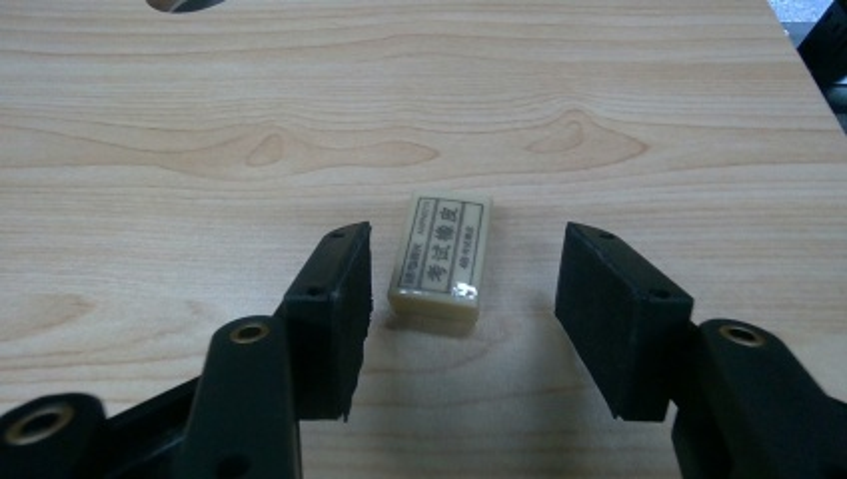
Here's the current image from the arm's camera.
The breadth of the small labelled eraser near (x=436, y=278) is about 0.02 m.
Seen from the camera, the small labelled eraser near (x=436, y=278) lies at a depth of 0.11 m.
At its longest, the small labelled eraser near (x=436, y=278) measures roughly 0.03 m.
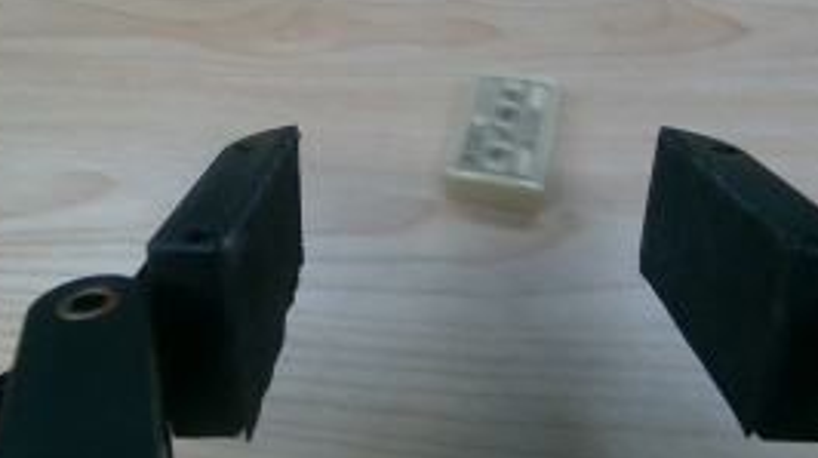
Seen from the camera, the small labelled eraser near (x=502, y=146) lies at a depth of 0.15 m.
